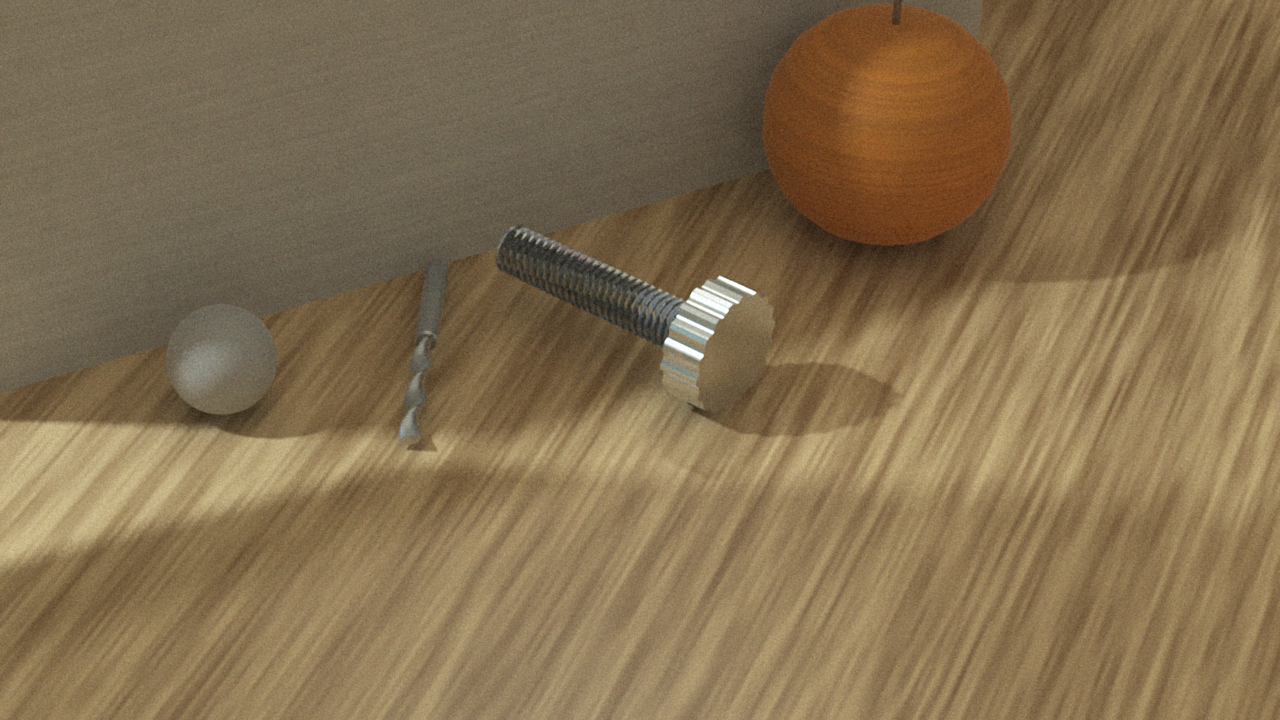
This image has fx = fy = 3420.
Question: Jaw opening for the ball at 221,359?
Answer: 3.2cm wide.

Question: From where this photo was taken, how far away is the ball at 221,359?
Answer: The camera is 98.1cm from the ball at 221,359.

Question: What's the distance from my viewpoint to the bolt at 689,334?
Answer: That's 99.0cm.

